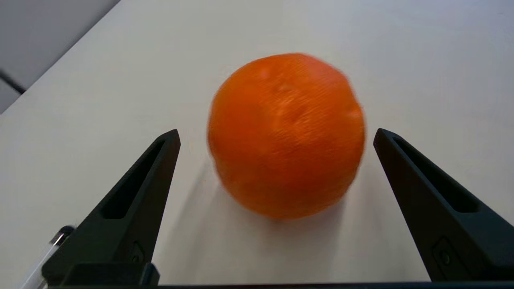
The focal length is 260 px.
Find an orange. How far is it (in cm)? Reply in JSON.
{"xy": [286, 133], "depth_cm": 9.2}
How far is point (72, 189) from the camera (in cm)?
15.9
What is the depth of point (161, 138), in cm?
11.0
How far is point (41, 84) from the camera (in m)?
0.206
